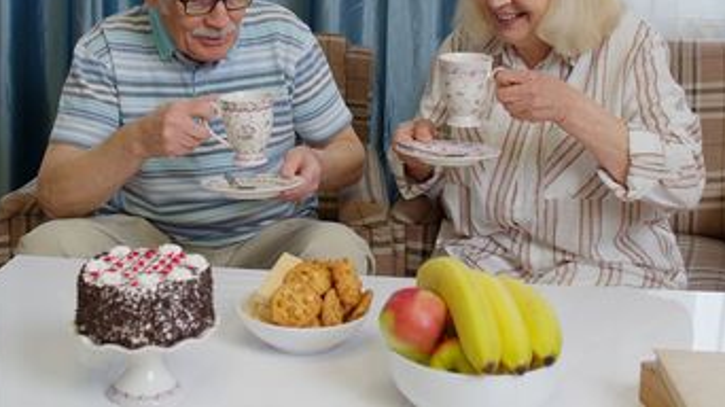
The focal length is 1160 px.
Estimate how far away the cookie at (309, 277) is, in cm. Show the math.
Edge pixels: (284, 275), (332, 287)
Physical size: about 6.2 cm
Apparent size = sqrt((332 - 284)^2 + (287 - 275)^2) = 49 px
Distance = focal length * physical size / apparent size = 1160 * 6.2 / 49 = 146.8 cm
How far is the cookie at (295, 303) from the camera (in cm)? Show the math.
Edge pixels: (268, 307), (321, 307)
Physical size: about 6.5 cm
Apparent size = 321 - 268 = 53 px
Distance = focal length * physical size / apparent size = 1160 * 6.5 / 53 = 142.3 cm
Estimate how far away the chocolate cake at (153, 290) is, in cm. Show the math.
Edge pixels: (76, 296), (214, 296)
Physical size: about 15.1 cm
Apparent size = 214 - 76 = 138 px
Distance = focal length * physical size / apparent size = 1160 * 15.1 / 138 = 126.9 cm
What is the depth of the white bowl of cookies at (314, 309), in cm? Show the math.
Edge pixels: (239, 306), (372, 306)
Physical size: about 16.3 cm
Apparent size = 372 - 239 = 133 px
Distance = focal length * physical size / apparent size = 1160 * 16.3 / 133 = 142.2 cm
